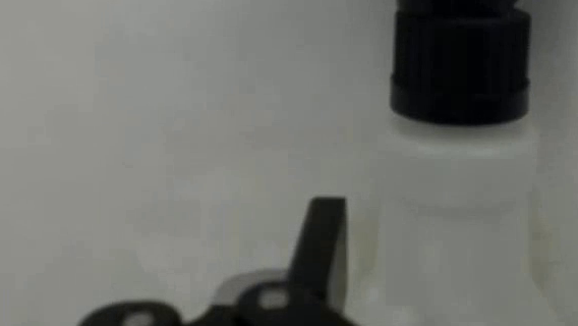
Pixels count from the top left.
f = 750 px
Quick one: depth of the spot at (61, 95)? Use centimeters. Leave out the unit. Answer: 23.9
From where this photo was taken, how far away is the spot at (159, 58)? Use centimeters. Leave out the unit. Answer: 22.9
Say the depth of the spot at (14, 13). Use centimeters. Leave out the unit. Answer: 23.2
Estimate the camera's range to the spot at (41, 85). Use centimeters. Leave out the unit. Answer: 23.9
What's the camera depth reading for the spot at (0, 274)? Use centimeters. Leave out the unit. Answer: 26.9
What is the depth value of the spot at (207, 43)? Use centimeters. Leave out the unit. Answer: 22.4
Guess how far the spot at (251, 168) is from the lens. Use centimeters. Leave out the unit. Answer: 23.6
